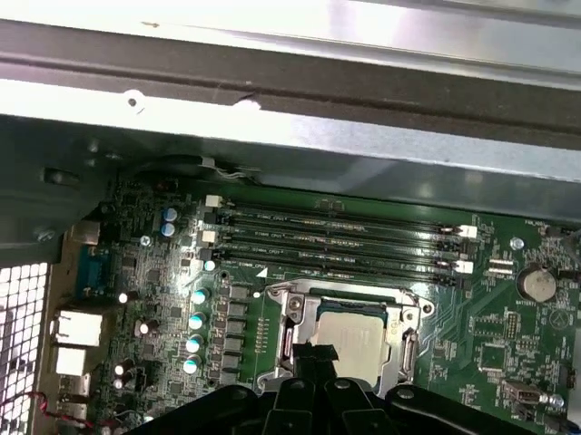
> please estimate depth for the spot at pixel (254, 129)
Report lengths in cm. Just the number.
7.2
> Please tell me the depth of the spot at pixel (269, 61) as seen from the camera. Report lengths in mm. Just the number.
71
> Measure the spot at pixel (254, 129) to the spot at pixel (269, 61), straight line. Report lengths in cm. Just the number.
1.4
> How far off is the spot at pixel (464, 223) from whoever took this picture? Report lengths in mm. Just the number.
222
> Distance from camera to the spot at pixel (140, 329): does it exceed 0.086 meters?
yes
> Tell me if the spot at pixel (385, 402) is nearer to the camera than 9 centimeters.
no
